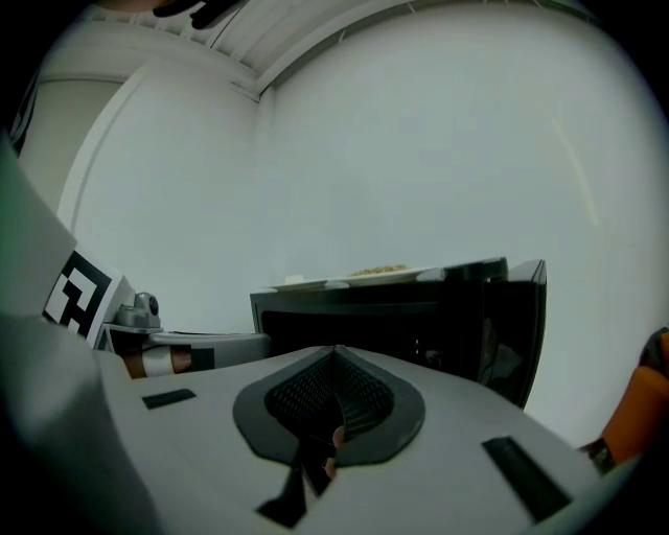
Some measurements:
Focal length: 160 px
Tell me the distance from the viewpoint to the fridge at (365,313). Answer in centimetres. 16.3 cm
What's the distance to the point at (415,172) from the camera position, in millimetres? 429 mm
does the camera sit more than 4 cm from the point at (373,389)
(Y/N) Y
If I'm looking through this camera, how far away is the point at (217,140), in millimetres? 642 mm
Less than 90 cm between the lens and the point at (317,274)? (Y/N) Y
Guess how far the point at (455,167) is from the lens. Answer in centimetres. 36.2 cm
